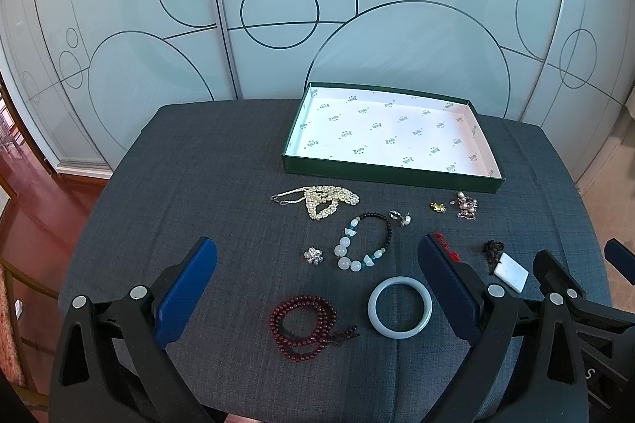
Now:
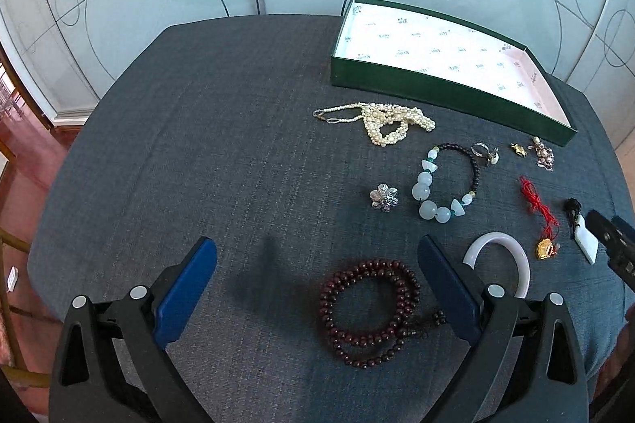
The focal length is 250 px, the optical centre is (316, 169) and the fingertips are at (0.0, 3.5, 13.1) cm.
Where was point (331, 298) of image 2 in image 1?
[277, 318]
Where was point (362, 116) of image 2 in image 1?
[305, 198]
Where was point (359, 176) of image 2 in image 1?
[299, 242]
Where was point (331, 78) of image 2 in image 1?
[284, 169]
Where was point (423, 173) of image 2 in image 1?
[344, 238]
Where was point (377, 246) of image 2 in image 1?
[308, 287]
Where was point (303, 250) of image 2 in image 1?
[262, 289]
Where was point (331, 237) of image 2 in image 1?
[279, 282]
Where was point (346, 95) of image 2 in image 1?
[295, 181]
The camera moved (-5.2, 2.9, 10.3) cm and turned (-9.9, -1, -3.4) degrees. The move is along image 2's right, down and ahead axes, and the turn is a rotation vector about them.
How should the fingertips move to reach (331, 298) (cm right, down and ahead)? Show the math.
Match in image 1: (277, 318)
Lens distortion: too large to triangulate
Depth ~ 13.7 cm
Right of the camera ~ 0.9 cm
Down from the camera ~ 7.9 cm
Offset = (right, down, depth) - fingertips = (0.9, 7.9, 13.7) - (0.0, 3.5, 13.1) = (0.9, 4.4, 0.6) cm
Would closing now pinch that exact spot? no
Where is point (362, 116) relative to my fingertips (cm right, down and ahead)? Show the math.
Match in image 1: (305, 198)
Lens distortion: small
Without the rotation = (305, 198) rotated by (9.9, 1, 3.4) degrees = (309, 154)
Parallax in x = 309 - 362 = -53 px
Pixels from centre = 309 - 316 = -7 px
Depth = (focal length * move right - pixels from centre * move ahead) / parallax = (250 * (-5.2) - (-7) * 10.3) / (-53) = (-1300 - (-72.1)) / (-53) = -1227.9 / (-53) = 23.2 cm
Right of the camera ~ 4.4 cm
Down from the camera ~ -5.0 cm
Offset = (right, down, depth) - fingertips = (4.4, -5.0, 23.2) - (0.0, 3.5, 13.1) = (4.4, -8.5, 10.1) cm
Would closing now pinch that exact spot? no
